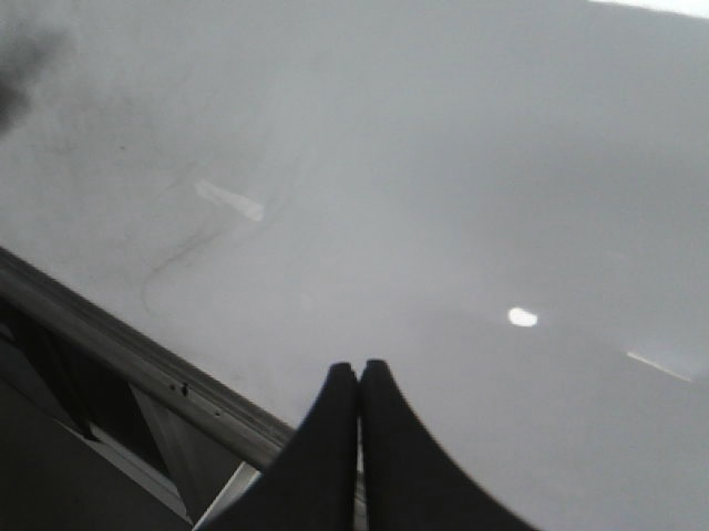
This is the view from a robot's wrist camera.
Q: The distance from the gripper fingertips to the metal edge rail at [121, 360] is what?
A: 5.9 in.
